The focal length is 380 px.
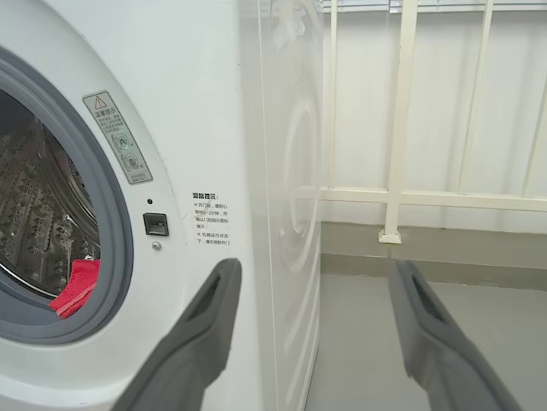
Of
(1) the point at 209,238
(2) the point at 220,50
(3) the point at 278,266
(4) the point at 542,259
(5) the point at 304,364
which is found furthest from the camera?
(4) the point at 542,259

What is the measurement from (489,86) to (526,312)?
0.634 metres

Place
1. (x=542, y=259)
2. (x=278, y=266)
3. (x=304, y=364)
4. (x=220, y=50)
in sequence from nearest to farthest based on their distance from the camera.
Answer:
(x=220, y=50)
(x=278, y=266)
(x=304, y=364)
(x=542, y=259)

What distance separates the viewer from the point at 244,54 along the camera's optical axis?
27.3 centimetres

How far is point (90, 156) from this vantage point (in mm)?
342

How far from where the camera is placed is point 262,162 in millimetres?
327

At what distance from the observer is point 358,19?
1.021 meters

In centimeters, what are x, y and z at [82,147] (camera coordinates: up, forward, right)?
(5.1, 34.1, -17.1)

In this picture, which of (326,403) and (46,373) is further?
(326,403)

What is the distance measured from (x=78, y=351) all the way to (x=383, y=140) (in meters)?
0.953

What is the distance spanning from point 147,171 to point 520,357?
34.04 inches

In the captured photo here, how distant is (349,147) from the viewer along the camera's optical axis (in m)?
1.150

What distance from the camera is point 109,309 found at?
1.315 feet

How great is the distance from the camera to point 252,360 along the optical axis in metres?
0.358

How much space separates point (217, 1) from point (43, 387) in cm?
49.1

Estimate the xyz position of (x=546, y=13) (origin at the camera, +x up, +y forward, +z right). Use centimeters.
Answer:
(52.2, 93.6, 73.8)

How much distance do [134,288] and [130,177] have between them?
11.8 cm

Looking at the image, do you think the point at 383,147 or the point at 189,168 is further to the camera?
the point at 383,147

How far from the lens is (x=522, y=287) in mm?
1041

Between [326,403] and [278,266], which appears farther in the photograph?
[326,403]

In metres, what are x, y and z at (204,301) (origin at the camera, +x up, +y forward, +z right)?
(-0.022, 0.086, -0.016)

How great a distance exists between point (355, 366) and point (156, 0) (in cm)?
74.1

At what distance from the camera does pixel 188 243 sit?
0.328 metres
